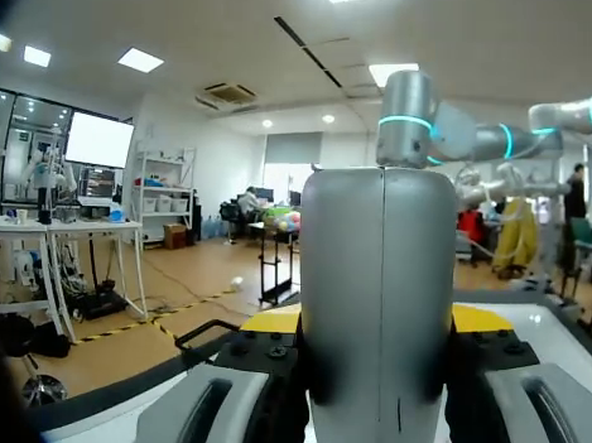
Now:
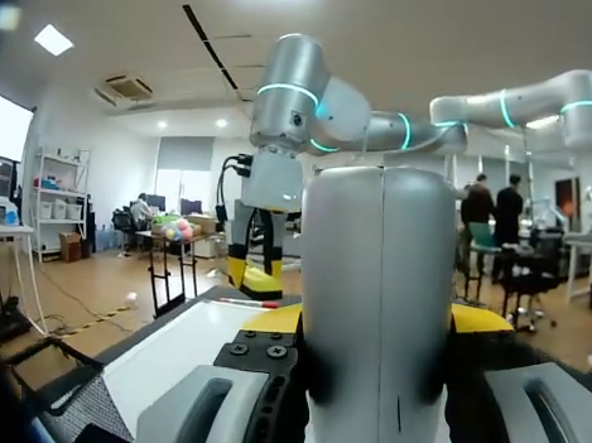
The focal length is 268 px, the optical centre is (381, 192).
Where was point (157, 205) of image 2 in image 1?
[265, 196]
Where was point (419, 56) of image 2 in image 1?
[516, 47]
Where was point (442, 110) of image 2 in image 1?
[539, 118]
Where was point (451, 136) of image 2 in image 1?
[549, 143]
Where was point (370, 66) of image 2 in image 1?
[470, 59]
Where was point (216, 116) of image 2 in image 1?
[323, 113]
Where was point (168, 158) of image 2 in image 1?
[276, 153]
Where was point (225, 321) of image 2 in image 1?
hidden
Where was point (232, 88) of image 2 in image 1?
[337, 87]
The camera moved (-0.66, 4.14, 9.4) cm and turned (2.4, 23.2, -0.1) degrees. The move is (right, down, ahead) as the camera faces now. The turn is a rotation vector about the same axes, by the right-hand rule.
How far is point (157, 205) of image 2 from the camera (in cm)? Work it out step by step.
In image 1: (265, 196)
Lens distortion: too large to triangulate
Depth by eye ≈ 380.7 cm
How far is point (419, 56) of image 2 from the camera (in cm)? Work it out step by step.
In image 1: (516, 47)
Lens distortion: too large to triangulate
Depth by eye ≈ 256.4 cm
